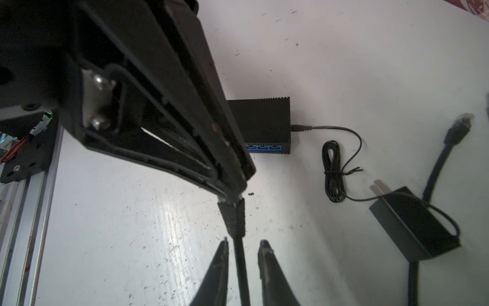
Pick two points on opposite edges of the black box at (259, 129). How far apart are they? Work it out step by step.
Physical size ≈ 6.8 cm
Opposite edges: (258, 99), (261, 152)
Size in the image = √((261 - 258)² + (152 - 99)²) = 53 px
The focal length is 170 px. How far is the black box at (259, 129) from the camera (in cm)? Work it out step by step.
Distance = focal length × physical size / size in the image = 170 × 6.8 / 53 = 21.8 cm
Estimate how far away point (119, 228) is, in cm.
21.4
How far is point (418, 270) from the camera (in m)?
0.153
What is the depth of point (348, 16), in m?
0.322
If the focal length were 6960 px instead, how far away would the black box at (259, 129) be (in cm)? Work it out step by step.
Distance = focal length × physical size / size in the image = 6960 × 6.8 / 53 = 893.0 cm
